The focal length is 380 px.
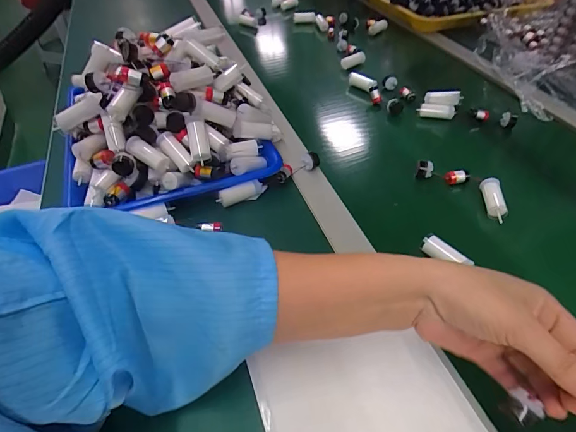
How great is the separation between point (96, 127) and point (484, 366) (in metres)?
0.446

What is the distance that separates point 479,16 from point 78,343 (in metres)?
0.978

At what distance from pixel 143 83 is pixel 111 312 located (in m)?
0.266

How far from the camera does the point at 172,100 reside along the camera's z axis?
41.2 centimetres

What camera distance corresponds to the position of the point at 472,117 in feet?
1.921

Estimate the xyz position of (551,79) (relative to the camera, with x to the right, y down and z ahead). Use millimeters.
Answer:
(441, -228, 627)

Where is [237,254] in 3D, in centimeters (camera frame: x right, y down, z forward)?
(-3.6, 2.7, 26.3)

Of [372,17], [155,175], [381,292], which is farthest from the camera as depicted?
[372,17]

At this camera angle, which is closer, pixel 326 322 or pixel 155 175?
pixel 326 322

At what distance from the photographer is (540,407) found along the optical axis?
0.770ft

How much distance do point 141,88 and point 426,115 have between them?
0.426 metres

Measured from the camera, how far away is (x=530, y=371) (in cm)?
25.8

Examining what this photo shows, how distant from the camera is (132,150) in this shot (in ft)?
1.337

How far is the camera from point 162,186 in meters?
0.423

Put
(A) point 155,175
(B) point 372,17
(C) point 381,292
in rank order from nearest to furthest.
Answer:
(C) point 381,292, (A) point 155,175, (B) point 372,17

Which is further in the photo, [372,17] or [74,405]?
[372,17]

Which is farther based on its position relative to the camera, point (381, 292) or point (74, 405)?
point (381, 292)

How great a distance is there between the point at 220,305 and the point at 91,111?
0.304m

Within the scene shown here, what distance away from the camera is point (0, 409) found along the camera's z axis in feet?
0.605

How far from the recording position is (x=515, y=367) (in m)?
0.263

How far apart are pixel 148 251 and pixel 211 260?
43mm

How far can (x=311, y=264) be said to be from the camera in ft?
0.888

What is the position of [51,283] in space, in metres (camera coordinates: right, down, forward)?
(-0.137, 0.039, 0.218)
